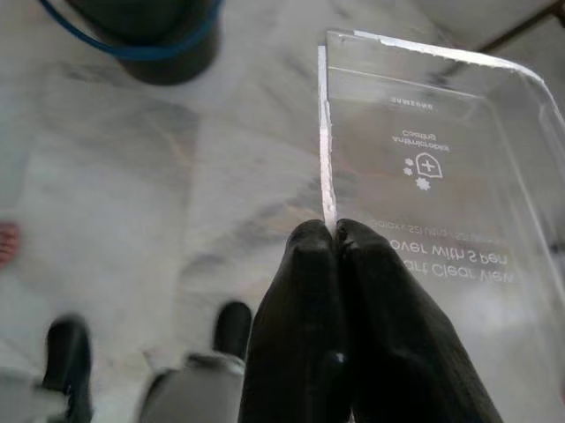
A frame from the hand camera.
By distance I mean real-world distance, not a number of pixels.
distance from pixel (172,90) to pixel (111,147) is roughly 185 millimeters
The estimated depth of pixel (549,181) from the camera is 143 millimeters.
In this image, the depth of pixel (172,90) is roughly 804 millimeters.
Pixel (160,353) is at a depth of 639 millimeters.
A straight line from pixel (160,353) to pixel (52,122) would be 584 millimeters long.
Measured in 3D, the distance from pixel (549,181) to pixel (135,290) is 658 millimeters.
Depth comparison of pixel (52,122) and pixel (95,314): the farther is pixel (52,122).
